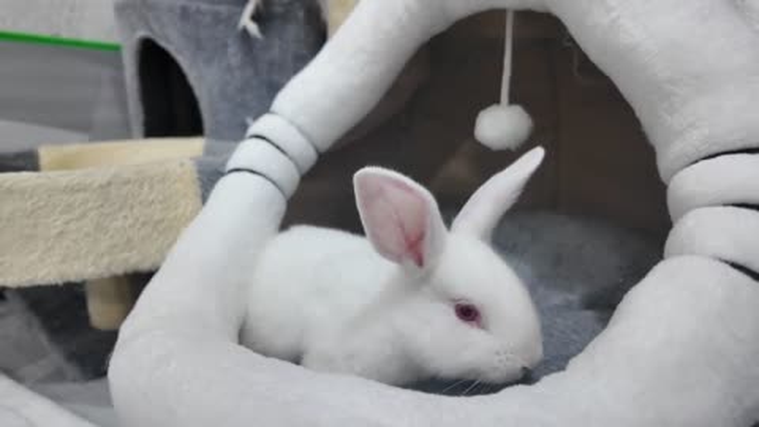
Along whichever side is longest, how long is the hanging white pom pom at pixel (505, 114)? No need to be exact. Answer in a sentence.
At full length, the hanging white pom pom at pixel (505, 114) measures close to 10 centimeters.
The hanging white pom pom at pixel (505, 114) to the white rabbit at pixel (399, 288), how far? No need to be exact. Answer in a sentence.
As the crow flies, the hanging white pom pom at pixel (505, 114) to the white rabbit at pixel (399, 288) is 16 centimeters.
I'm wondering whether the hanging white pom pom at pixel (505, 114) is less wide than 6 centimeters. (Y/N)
Y
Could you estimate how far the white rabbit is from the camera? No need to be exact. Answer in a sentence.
From the lens, the white rabbit is about 80 centimeters away.
